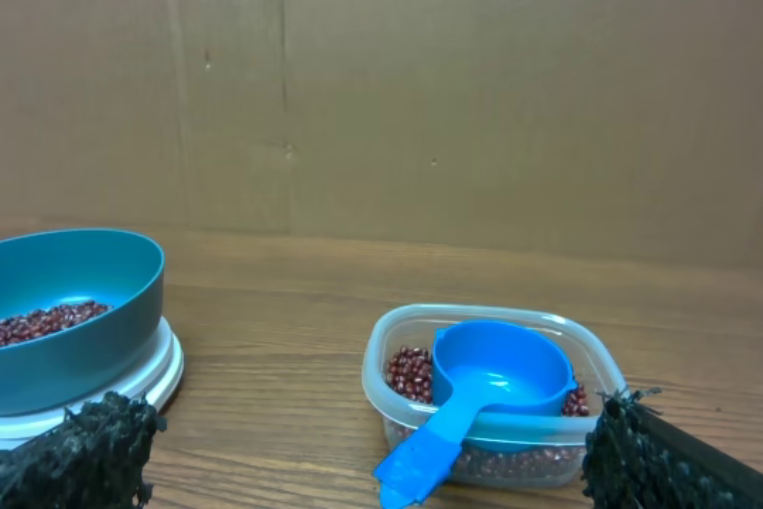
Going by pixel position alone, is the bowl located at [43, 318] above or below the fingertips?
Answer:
above
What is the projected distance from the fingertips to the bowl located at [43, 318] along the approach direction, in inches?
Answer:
about 8.5 inches
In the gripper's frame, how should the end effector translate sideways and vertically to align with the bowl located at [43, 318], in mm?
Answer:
251 millimetres left; 116 millimetres down
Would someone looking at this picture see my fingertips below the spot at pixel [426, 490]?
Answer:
no
